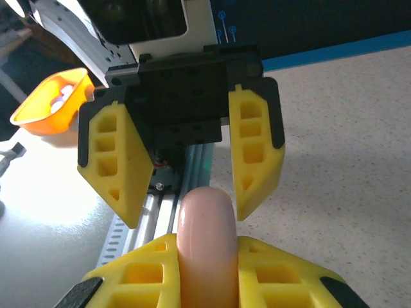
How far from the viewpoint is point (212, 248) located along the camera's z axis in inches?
2.89

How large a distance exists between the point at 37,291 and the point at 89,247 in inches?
3.78

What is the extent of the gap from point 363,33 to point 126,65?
0.673 m

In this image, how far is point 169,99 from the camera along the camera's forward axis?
6.22 inches

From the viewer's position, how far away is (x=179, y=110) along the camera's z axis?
0.540ft

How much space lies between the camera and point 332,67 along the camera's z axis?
1.834ft

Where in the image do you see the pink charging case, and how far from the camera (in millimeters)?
(205, 238), 75 millimeters

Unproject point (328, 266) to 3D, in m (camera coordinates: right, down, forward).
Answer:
(0.149, 0.134, 0.304)

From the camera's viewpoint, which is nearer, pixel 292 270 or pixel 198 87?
pixel 292 270

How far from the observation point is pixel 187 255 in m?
0.073

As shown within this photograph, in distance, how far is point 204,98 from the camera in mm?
159

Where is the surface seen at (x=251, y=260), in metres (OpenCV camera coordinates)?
(0.013, 0.030, 0.071)

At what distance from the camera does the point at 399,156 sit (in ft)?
1.228

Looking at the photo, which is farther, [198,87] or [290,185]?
[290,185]

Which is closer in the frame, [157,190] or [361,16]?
[157,190]

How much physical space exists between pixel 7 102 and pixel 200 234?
2.548 metres

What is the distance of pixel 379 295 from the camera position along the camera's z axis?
0.272 m

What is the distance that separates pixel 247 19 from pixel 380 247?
21.62 inches
